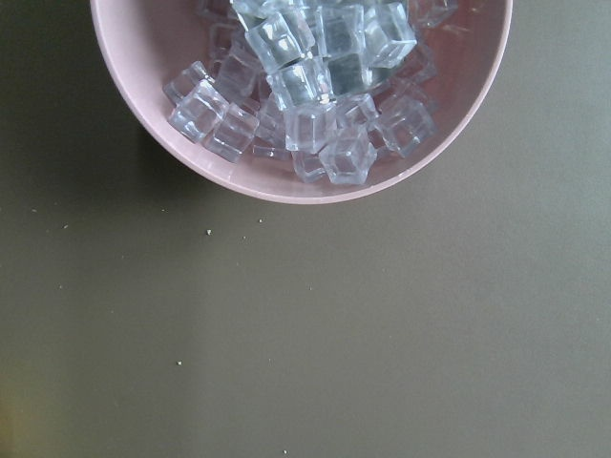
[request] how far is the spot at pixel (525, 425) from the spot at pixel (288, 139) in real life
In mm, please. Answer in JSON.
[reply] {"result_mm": 297}
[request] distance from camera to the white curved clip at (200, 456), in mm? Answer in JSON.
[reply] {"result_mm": null}
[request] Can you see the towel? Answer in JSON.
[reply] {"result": false}
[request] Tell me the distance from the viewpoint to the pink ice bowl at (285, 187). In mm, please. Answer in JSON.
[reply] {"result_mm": 239}
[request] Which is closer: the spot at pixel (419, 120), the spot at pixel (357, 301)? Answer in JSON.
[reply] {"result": "spot at pixel (419, 120)"}
